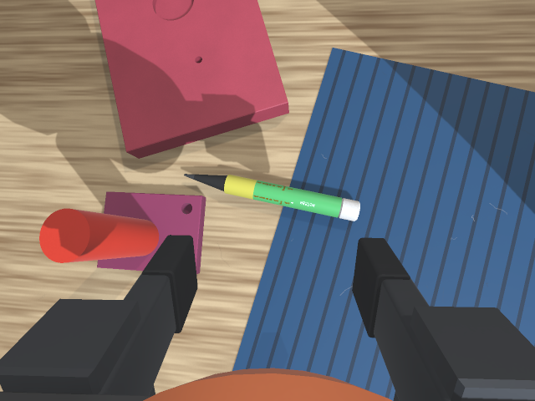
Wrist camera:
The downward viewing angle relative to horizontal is 80°.
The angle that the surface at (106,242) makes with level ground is 90°.
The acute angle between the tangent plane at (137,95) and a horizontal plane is 0°.
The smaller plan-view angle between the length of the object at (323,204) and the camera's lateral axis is 13°.
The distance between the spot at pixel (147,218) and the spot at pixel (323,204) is 5 inches.
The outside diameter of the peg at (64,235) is 1 inch.
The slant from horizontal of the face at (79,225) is 0°.
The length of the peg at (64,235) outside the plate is 3 inches.
